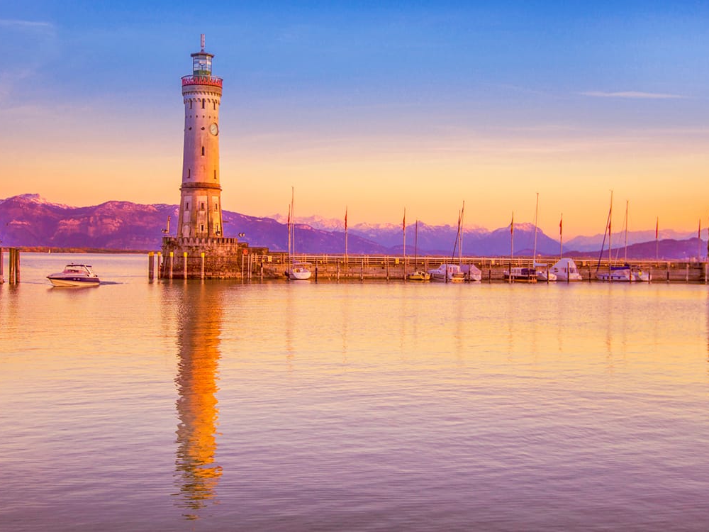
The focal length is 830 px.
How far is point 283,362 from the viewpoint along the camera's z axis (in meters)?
30.1

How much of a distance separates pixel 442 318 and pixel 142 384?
101 ft

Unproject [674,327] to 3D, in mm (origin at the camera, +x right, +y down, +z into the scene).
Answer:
(18815, 3608, 48725)

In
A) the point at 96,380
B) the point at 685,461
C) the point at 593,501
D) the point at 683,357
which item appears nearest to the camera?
the point at 593,501

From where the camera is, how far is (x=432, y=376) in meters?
27.1

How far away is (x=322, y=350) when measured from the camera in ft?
112

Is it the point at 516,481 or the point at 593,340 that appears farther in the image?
the point at 593,340

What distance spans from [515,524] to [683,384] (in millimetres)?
15985

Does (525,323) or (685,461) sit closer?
(685,461)

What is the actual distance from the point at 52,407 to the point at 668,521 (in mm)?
14779

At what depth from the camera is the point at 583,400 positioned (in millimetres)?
22882

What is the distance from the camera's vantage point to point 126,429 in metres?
18.4

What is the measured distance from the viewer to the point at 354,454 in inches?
648

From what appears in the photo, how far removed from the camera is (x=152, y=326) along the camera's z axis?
145 ft

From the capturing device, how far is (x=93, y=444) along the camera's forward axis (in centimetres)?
1693

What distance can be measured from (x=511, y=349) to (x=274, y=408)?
16.7 m

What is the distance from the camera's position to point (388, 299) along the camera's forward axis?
74.1 m

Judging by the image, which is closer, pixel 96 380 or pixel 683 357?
pixel 96 380

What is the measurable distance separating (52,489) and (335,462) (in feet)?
16.6

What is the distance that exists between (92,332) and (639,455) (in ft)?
100

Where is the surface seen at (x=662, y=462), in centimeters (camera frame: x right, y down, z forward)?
(603, 384, 1623)

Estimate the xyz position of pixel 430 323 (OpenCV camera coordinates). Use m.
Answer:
(4.40, 3.37, 48.28)

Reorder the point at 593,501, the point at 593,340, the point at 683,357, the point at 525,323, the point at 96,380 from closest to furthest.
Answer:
the point at 593,501 < the point at 96,380 < the point at 683,357 < the point at 593,340 < the point at 525,323
